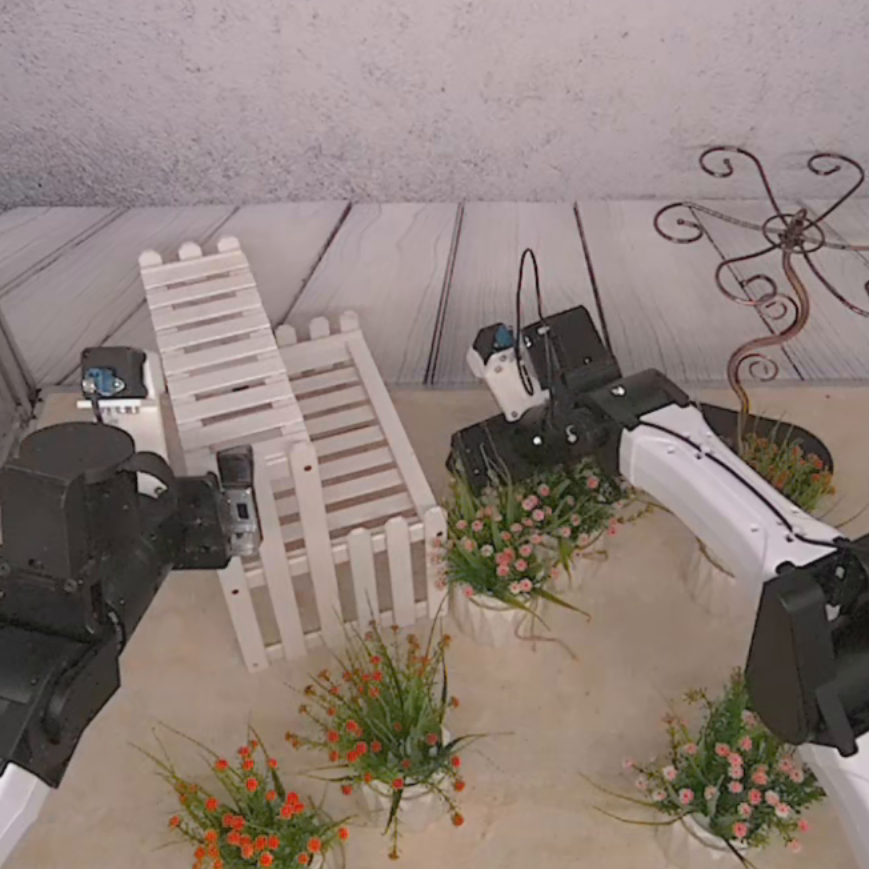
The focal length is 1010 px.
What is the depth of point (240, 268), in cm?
96.3
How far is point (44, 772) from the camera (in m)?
0.474
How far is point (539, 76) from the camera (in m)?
0.976
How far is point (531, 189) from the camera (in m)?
1.068
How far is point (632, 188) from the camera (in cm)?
106.9
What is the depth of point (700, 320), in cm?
120.1
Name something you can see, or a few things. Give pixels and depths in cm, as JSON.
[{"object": "orange flower potted plant", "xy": [251, 844], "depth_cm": 72.2}, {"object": "bronze wire scroll stand", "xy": [789, 236], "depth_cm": 92.5}]
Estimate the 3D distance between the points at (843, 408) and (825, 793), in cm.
65.7
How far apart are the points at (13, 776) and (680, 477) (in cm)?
47.5
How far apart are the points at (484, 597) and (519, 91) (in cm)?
49.4
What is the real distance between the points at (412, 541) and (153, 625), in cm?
30.0
